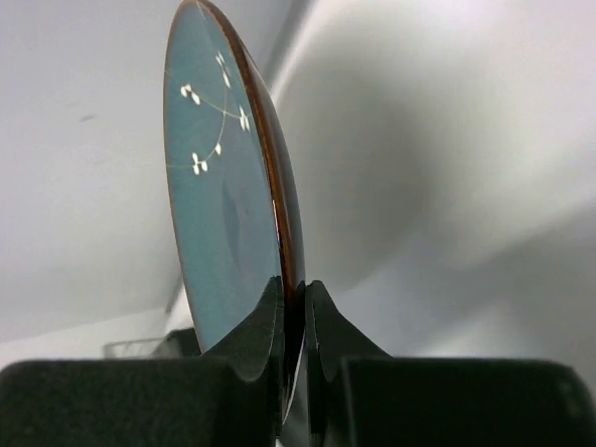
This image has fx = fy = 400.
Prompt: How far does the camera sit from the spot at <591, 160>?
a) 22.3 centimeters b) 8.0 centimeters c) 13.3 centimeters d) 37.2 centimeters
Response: c) 13.3 centimeters

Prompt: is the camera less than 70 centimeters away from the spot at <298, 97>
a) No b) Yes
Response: b) Yes

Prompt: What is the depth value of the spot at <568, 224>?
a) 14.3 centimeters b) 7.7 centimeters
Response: a) 14.3 centimeters

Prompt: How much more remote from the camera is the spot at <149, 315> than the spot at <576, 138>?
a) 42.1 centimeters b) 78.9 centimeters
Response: b) 78.9 centimeters

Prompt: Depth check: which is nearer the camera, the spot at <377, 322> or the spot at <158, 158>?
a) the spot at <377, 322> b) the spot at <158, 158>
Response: a) the spot at <377, 322>

